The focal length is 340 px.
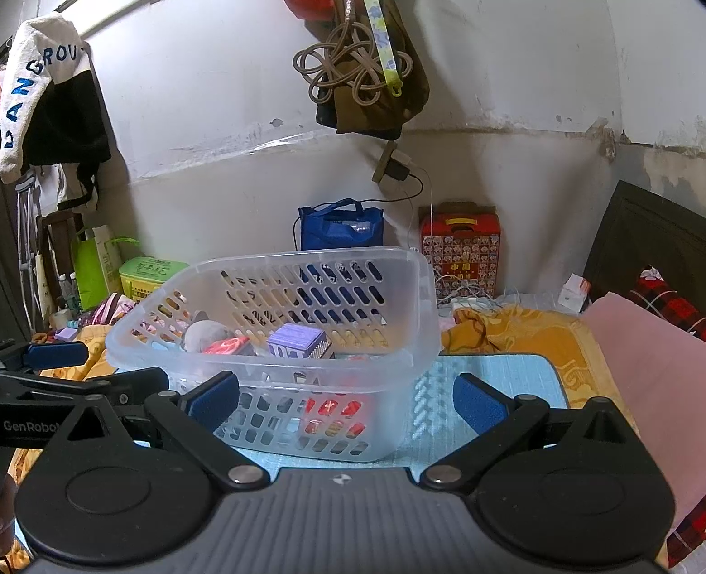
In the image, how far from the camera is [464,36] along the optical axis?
780mm

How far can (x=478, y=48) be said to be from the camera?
2.600 feet

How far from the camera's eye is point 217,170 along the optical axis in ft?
3.342

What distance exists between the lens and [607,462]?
0.154 feet

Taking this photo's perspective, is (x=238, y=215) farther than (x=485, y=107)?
Yes

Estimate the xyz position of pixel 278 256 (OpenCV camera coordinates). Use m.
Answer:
(-0.083, -0.034, 0.368)

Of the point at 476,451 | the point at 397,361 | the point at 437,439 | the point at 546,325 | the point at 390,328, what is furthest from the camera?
the point at 546,325

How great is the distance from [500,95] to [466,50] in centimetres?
17.7

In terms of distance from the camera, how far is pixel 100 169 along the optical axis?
1.004 m

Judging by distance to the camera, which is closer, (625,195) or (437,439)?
(437,439)

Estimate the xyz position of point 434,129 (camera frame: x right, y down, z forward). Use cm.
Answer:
(25.1, -48.4, 93.3)

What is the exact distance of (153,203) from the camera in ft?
3.520

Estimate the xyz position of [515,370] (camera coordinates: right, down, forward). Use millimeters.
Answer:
(179, 91, 332)

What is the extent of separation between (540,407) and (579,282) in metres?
1.196

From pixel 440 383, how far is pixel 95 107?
1.400 metres

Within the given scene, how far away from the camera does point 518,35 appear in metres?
0.747

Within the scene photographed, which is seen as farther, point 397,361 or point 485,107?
point 485,107

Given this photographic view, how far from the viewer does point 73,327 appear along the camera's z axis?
1.027 meters

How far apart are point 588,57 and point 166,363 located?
1362mm

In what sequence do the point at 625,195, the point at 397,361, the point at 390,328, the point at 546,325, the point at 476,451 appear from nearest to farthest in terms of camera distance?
the point at 476,451
the point at 397,361
the point at 390,328
the point at 546,325
the point at 625,195

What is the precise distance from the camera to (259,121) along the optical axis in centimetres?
94.8

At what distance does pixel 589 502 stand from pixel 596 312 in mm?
878

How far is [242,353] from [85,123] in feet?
3.918
